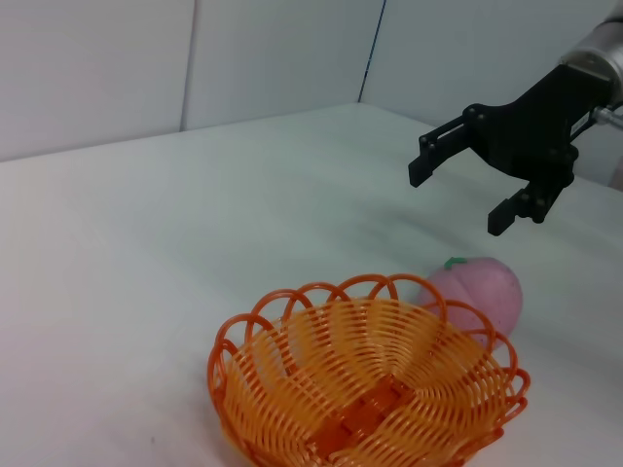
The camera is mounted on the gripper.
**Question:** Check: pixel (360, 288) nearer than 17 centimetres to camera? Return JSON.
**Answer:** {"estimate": false}

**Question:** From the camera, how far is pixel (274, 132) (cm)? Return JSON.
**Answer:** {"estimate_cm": 63.5}

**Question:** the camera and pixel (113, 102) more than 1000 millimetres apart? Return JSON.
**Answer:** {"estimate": false}

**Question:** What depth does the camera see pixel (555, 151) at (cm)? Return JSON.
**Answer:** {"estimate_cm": 34.4}

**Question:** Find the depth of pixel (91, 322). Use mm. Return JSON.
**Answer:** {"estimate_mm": 299}

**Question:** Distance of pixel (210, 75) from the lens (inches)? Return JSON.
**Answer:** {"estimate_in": 22.3}

